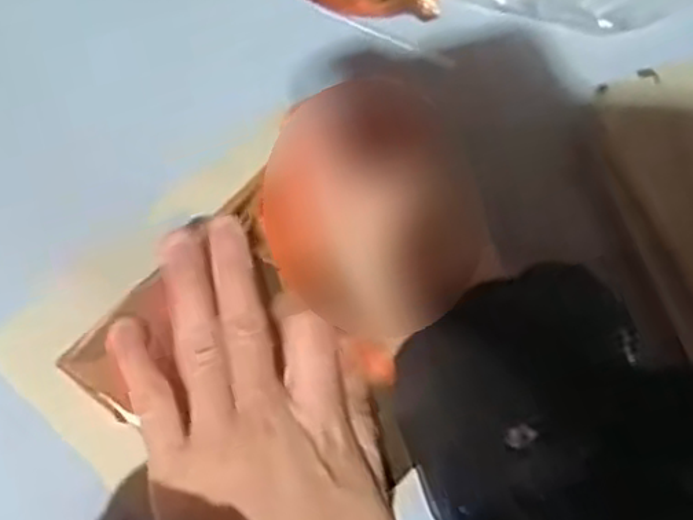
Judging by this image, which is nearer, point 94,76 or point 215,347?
point 215,347

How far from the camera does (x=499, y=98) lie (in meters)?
0.455

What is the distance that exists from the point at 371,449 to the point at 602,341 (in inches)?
3.72

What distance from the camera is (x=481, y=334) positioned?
1.215 feet

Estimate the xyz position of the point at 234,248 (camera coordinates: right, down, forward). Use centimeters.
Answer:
(-4.6, -0.5, 36.2)

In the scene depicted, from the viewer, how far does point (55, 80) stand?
441 mm

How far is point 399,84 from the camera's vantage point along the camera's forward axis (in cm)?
44.9

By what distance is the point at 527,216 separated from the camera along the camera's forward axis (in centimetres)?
42.2

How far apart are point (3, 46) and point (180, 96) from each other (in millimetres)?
98

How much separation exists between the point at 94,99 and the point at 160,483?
221mm

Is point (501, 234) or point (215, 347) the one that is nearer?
point (215, 347)

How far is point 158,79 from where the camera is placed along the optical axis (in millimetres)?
455

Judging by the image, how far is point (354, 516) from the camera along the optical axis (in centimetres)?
30.9

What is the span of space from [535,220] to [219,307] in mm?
156

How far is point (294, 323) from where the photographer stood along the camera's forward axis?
0.337 m

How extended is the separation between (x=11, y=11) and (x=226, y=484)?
28.4cm

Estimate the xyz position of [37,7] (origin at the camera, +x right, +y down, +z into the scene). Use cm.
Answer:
(-16.4, -13.5, 44.6)

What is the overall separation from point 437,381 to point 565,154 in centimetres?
13.5

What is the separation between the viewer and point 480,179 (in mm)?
425

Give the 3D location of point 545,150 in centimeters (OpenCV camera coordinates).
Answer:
(9.1, -5.2, 43.9)

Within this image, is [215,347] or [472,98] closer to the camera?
[215,347]
